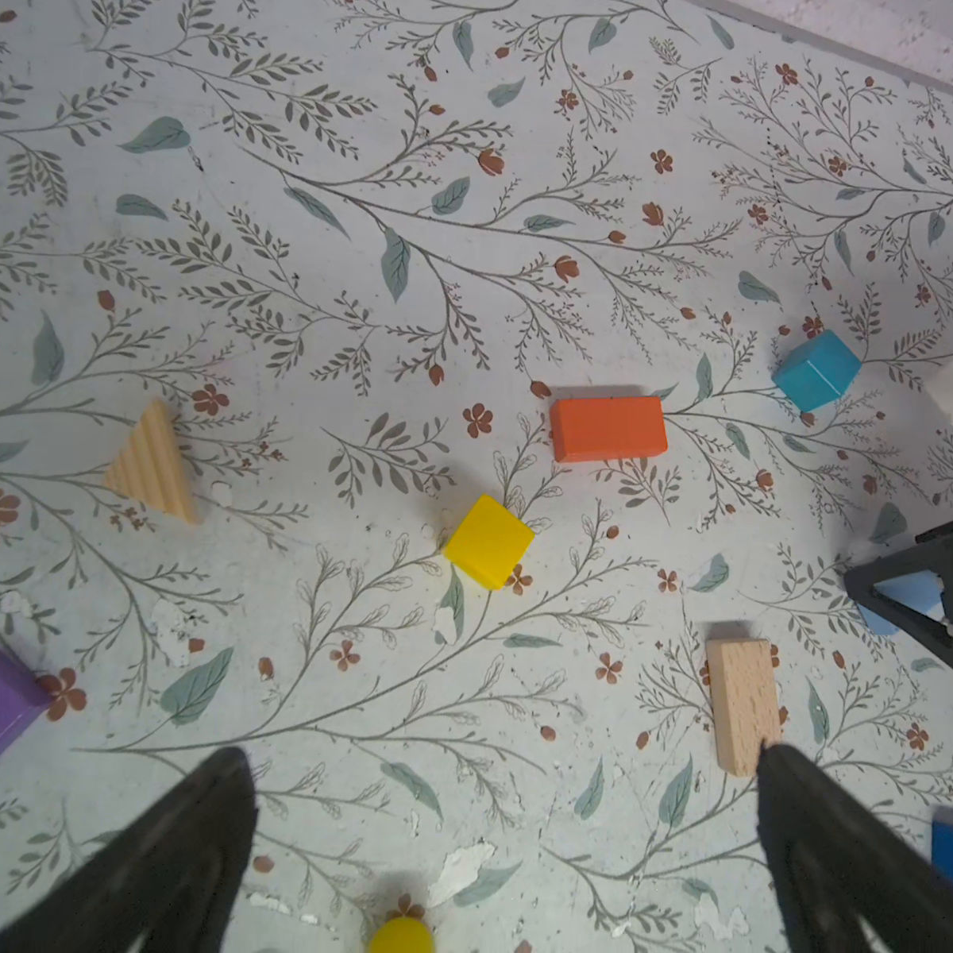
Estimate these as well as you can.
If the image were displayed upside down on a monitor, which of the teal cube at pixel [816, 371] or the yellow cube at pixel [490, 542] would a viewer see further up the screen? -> the yellow cube
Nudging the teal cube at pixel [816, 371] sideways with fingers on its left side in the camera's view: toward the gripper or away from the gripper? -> away from the gripper
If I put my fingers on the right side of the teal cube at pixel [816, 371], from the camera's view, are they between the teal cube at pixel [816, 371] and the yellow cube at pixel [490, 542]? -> no
